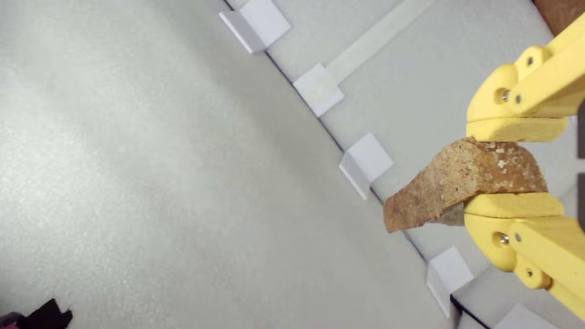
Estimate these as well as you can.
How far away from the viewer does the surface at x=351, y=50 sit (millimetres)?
Around 583 mm.

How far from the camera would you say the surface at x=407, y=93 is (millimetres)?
Its depth is about 603 mm.

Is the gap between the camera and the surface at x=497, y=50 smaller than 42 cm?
No.

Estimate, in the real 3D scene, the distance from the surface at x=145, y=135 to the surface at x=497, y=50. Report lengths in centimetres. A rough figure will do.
62 cm or so.

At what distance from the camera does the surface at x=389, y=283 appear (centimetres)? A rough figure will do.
The surface at x=389, y=283 sits about 53 cm away.

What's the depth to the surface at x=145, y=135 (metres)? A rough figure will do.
It's roughly 0.41 m from the lens.

